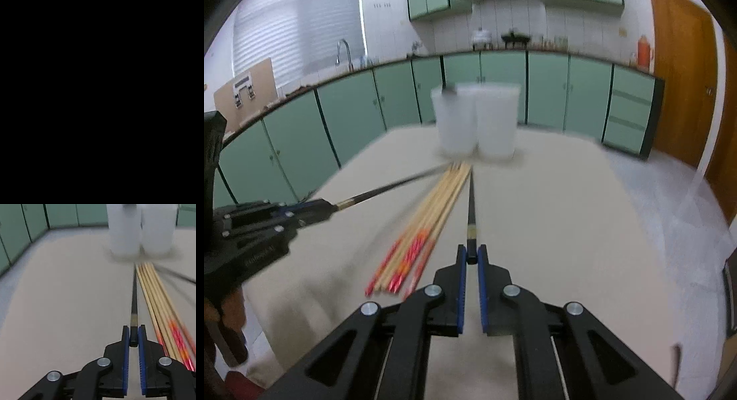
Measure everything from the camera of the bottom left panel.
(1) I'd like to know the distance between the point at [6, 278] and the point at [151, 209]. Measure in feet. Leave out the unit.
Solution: 4.8
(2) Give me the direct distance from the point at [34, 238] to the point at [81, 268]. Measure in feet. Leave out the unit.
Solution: 5.8
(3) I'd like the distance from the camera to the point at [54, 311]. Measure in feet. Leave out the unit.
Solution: 0.9
